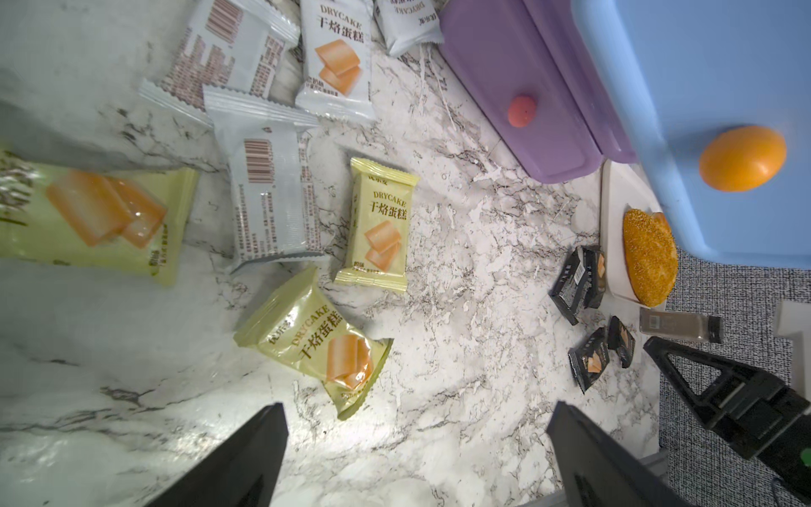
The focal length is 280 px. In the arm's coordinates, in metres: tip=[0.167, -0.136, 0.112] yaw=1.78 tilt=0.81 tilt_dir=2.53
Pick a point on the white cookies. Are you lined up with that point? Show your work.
White cookies: at (271, 193)
Spot straight below the gripper: (326, 358)
Gap right in the image ≈ -0.029 m
Gap up in the image ≈ 0.085 m
Image right, in the arm's axes = (cos(yaw), sin(yaw)) = (cos(1.78), sin(1.78)) = (-0.208, 0.978)
Image up, in the arm's axes = (-sin(yaw), cos(yaw)) = (-0.978, -0.208)
Move = gap right * image right + gap up * image up = -0.029 * (-0.208, 0.978) + 0.085 * (-0.978, -0.208) = (-0.077, -0.046) m
Goal = tip + move = (0.167, -0.136) + (-0.077, -0.046) = (0.090, -0.182) m
Length of the move = sqrt((-0.077)^2 + (-0.046)^2) = 0.090 m
Lined up (within 0.02 m)? 0.090 >= 0.02, so no
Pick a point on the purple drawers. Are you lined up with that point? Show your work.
Purple drawers: at (518, 96)
Spot straight below the gripper: (326, 358)
Gap right in the image ≈ 0.162 m
Gap up in the image ≈ 0.190 m
Image right, in the arm's axes = (cos(yaw), sin(yaw)) = (cos(1.78), sin(1.78)) = (-0.208, 0.978)
Image up, in the arm's axes = (-sin(yaw), cos(yaw)) = (-0.978, -0.208)
Move = gap right * image right + gap up * image up = 0.162 * (-0.208, 0.978) + 0.190 * (-0.978, -0.208) = (-0.220, 0.119) m
Goal = tip + move = (0.167, -0.136) + (-0.220, 0.119) = (-0.053, -0.017) m
Length of the move = sqrt((-0.220)^2 + 0.119^2) = 0.250 m
Lined up (within 0.02 m)? 0.250 >= 0.02, so no
